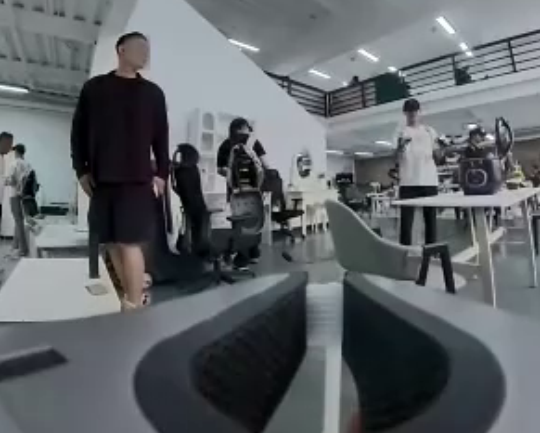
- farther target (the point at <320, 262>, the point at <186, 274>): the point at <320, 262>
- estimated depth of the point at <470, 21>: 4.0 m
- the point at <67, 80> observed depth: 4.0 m
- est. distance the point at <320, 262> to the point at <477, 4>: 6.1 m
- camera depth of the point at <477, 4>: 3.7 m
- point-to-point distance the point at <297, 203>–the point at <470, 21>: 5.4 m
